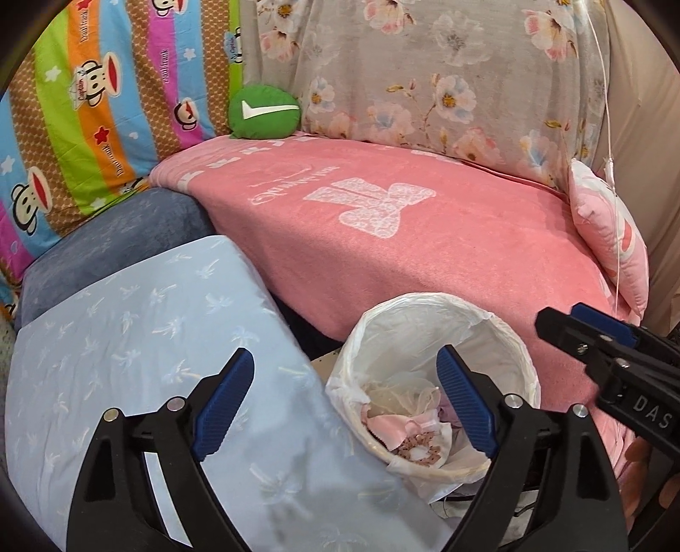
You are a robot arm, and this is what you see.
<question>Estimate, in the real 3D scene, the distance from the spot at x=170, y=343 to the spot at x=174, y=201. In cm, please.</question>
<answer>About 57.9 cm.</answer>
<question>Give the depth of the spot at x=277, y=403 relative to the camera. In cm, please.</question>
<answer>About 24.6 cm.</answer>
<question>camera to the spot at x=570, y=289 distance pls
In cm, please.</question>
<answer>About 33.4 cm.</answer>
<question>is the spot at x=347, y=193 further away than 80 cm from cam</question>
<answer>No.</answer>
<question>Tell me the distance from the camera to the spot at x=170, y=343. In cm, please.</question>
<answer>About 28.7 cm.</answer>
